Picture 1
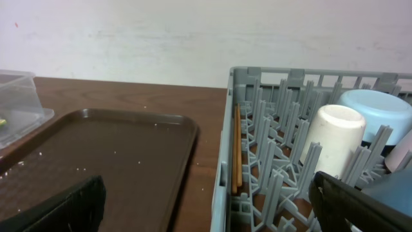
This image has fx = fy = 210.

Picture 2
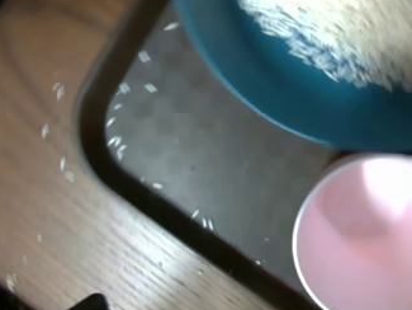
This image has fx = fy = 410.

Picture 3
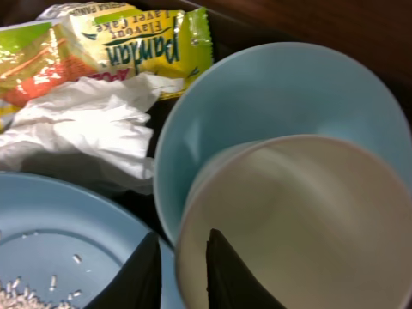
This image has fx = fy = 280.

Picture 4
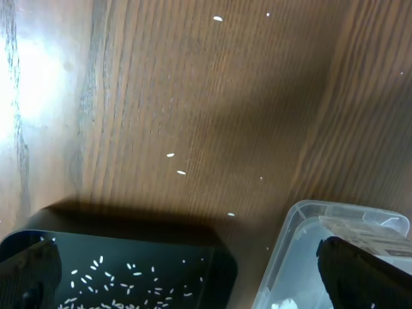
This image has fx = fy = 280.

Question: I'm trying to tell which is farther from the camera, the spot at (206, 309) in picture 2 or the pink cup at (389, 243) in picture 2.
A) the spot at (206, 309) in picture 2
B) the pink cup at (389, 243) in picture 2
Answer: A) the spot at (206, 309) in picture 2

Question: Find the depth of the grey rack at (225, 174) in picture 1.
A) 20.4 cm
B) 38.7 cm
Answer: A) 20.4 cm

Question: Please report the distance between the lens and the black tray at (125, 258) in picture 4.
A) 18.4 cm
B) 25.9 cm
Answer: B) 25.9 cm

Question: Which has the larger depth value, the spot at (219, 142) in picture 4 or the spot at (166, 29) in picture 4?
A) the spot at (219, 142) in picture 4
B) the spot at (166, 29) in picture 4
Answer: A) the spot at (219, 142) in picture 4

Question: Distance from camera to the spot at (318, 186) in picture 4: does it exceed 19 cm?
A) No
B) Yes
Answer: B) Yes

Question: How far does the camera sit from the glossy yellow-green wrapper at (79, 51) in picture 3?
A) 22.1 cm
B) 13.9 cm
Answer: B) 13.9 cm

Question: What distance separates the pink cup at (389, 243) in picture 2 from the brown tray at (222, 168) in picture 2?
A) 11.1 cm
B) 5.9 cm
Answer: A) 11.1 cm

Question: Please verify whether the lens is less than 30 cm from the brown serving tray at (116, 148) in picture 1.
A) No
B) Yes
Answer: A) No

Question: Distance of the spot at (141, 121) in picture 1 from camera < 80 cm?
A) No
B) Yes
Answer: B) Yes

